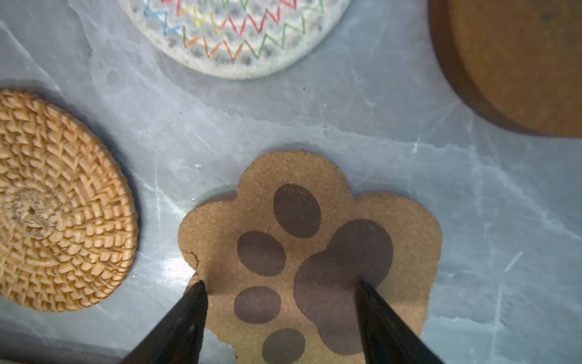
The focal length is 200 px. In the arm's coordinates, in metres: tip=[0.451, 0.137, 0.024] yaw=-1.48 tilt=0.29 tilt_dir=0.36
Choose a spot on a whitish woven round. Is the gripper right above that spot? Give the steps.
Whitish woven round: at (67, 210)
Going straight down, the gripper lands at: (282, 285)
Error right in the picture: about -0.105 m
Error up in the picture: about 0.034 m
Picture right, in the arm's axes = (cos(yaw), sin(yaw)) = (cos(-1.48), sin(-1.48)) = (0.091, -0.996)
Picture up, in the arm's axes = (-sin(yaw), cos(yaw)) = (0.996, 0.091)
Move = error right * picture right + error up * picture up = -0.105 * (0.091, -0.996) + 0.034 * (0.996, 0.091) = (0.024, 0.108) m
Target = tip + move = (0.451, 0.137) + (0.024, 0.108) = (0.475, 0.245) m
Distance to move = sqrt(0.024^2 + 0.108^2) = 0.111 m
Lined up (within 0.02 m)? 0.111 >= 0.02, so no
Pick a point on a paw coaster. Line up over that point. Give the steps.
Paw coaster: at (279, 247)
Going straight down, the gripper lands at: (282, 285)
Error right in the picture: about -0.001 m
Error up in the picture: about 0.019 m
Picture right, in the arm's axes = (cos(yaw), sin(yaw)) = (cos(-1.48), sin(-1.48)) = (0.091, -0.996)
Picture up, in the arm's axes = (-sin(yaw), cos(yaw)) = (0.996, 0.091)
Move = error right * picture right + error up * picture up = -0.001 * (0.091, -0.996) + 0.019 * (0.996, 0.091) = (0.019, 0.003) m
Target = tip + move = (0.451, 0.137) + (0.019, 0.003) = (0.470, 0.140) m
Distance to move = sqrt(0.019^2 + 0.003^2) = 0.019 m
Lined up to begin with (within 0.02 m)? 0.019 < 0.02, so yes
